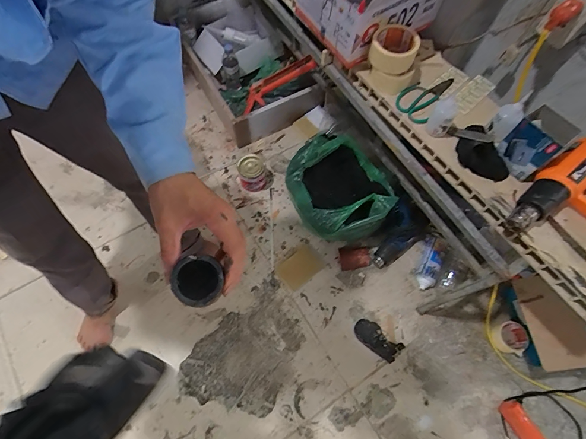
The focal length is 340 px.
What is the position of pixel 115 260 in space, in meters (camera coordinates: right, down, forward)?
(-0.591, 0.135, 1.135)

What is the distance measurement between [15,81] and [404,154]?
2.307 feet

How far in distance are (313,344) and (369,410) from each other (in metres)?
0.24

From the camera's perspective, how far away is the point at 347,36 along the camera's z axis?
737mm

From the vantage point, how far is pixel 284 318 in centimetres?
108.0

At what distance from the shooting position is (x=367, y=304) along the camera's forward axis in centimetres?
109.8

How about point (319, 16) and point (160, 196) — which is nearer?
point (160, 196)

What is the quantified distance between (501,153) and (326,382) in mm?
766

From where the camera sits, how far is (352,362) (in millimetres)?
1033

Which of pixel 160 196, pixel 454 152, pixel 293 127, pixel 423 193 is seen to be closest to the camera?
pixel 160 196

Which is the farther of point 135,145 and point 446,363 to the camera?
point 446,363

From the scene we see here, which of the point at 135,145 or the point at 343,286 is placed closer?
the point at 135,145

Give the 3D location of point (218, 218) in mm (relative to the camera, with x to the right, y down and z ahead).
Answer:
(-80, -1, 364)

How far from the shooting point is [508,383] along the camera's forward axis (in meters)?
1.02

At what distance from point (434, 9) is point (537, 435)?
1163mm

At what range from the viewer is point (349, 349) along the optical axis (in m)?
1.05

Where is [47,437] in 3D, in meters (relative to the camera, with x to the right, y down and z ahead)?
(-0.184, 0.164, 0.256)

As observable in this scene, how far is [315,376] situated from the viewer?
1014 millimetres

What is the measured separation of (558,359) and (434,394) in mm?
335

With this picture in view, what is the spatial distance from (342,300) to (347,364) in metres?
0.19

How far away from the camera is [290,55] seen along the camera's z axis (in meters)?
1.43

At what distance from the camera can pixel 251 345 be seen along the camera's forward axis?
40.91 inches

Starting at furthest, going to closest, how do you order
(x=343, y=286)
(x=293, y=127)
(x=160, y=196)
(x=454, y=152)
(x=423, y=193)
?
(x=293, y=127) > (x=343, y=286) > (x=423, y=193) > (x=454, y=152) > (x=160, y=196)
